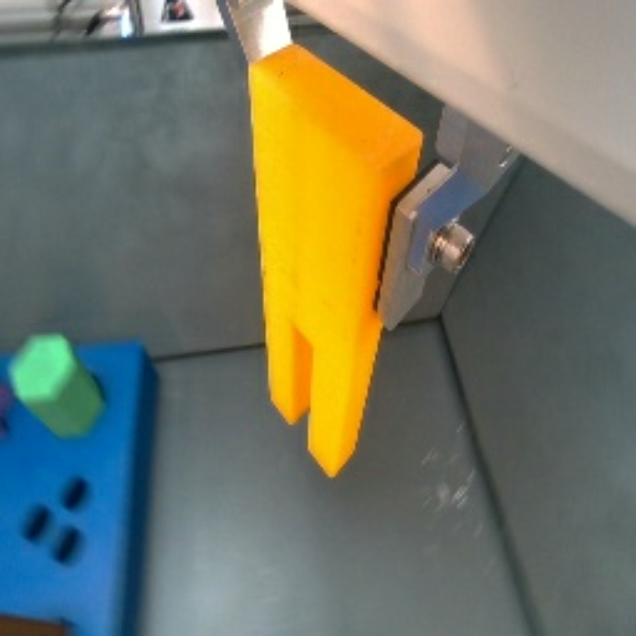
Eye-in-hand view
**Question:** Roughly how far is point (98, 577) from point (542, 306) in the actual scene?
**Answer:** about 37.9 centimeters

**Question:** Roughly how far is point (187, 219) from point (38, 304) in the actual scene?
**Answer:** about 14.9 centimeters

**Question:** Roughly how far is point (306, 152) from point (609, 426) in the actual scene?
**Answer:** about 29.6 centimeters

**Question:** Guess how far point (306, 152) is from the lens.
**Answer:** about 11.3 centimeters

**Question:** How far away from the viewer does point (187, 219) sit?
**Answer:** about 35.4 centimeters

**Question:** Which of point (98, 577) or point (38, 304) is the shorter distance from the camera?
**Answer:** point (98, 577)

